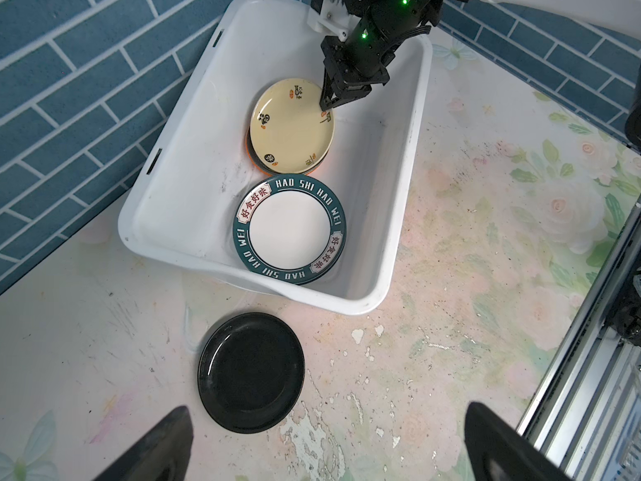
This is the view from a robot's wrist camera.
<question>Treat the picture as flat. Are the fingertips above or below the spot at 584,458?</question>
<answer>above</answer>
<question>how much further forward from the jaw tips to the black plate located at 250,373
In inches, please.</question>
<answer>9 in</answer>
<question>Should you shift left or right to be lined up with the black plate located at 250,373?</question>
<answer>left</answer>
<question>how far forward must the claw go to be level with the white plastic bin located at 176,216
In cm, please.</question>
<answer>30 cm</answer>
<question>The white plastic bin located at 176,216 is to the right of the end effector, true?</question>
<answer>nope</answer>
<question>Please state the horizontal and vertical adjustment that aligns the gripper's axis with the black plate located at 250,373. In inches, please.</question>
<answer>left 4 in and down 9 in</answer>
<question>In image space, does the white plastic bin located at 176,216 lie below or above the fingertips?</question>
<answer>above</answer>
